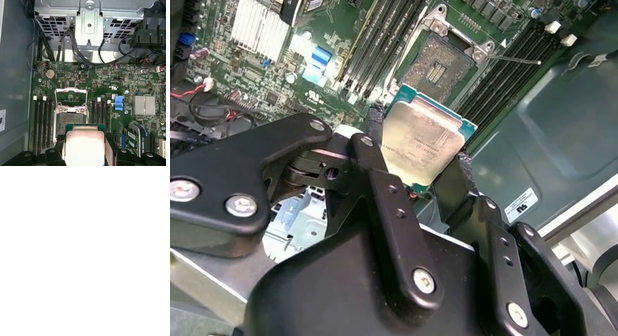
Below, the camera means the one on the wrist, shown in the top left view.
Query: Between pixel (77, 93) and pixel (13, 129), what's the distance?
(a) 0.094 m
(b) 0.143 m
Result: b
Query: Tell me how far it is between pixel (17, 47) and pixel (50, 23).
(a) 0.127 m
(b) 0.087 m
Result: b
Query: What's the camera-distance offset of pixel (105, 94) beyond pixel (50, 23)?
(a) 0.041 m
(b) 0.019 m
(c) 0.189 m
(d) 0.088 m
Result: a
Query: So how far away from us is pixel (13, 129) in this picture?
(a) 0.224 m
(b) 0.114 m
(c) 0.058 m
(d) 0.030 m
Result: a
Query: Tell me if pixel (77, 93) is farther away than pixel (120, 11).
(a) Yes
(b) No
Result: a
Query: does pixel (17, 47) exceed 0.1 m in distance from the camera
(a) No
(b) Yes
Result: b
